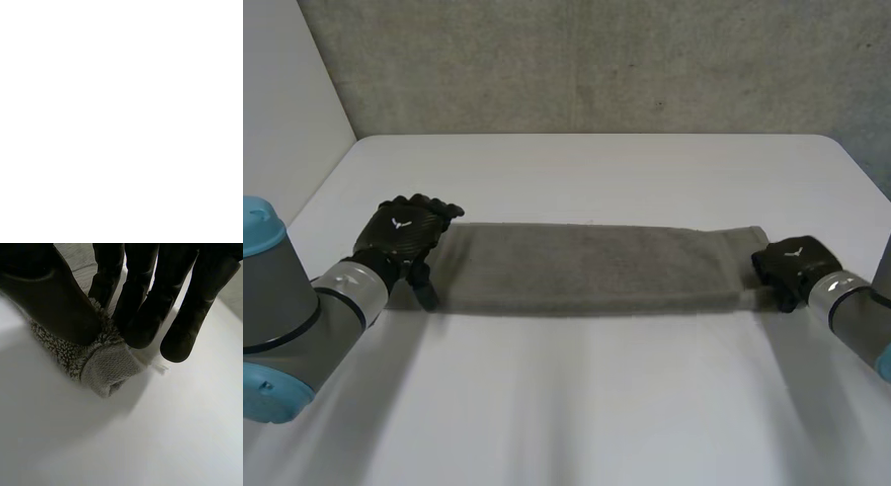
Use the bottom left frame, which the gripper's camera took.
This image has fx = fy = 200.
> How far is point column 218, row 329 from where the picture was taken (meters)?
0.384
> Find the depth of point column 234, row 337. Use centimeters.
41.6
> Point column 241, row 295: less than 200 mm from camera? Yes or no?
No
